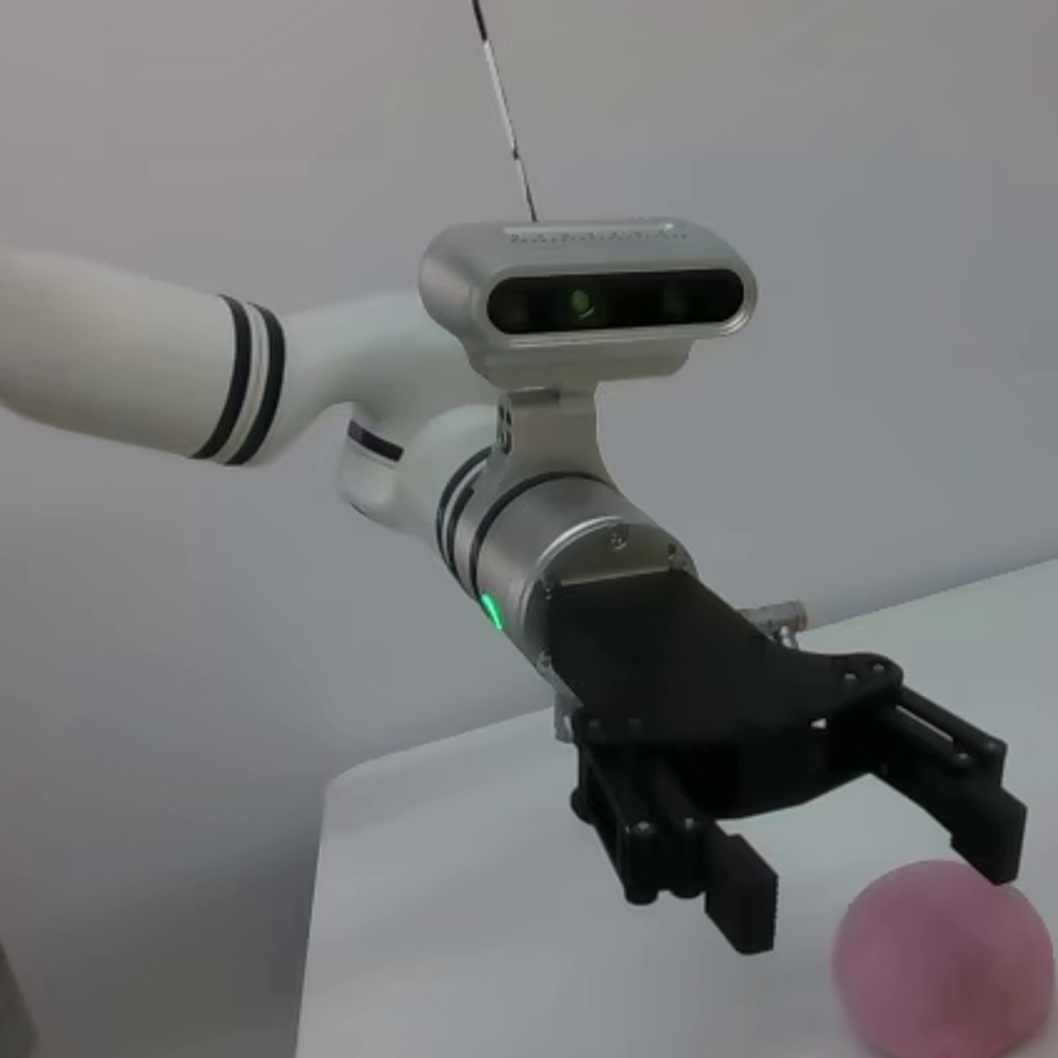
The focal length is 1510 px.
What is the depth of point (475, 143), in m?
0.821
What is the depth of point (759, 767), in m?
0.379
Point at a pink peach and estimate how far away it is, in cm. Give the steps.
Pixel: (949, 969)
Endpoints: (846, 1014), (1040, 917)
Span in the image = sqrt((1040 - 846)^2 + (1014 - 917)^2) = 217 px
True span ≈ 6.8 cm
Depth = focal length * true span / span in the image = 1510 * 6.8 / 217 = 47.3 cm
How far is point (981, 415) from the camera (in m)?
0.917
